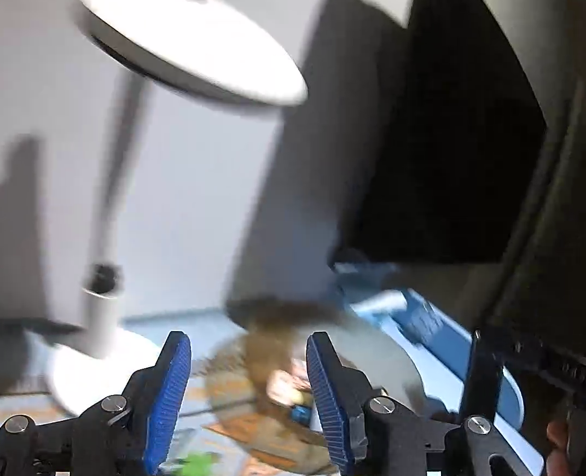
I'm wondering how far the surface at column 301, row 365 is from the surface at column 277, row 394. No need to be exact.
3 in
How far is the surface at column 254, row 169 to the surface at column 510, row 336? No need to be exact.
14 in
Taking depth into account, what's the distance between the surface at column 321, row 144 and the surface at column 23, row 259? No need to be exact.
17 in
From where the camera sits, does the surface at column 321, row 144 lie nearer than the surface at column 277, row 394?
No
what depth is the surface at column 301, row 365 at
No need to be exact.
18 in
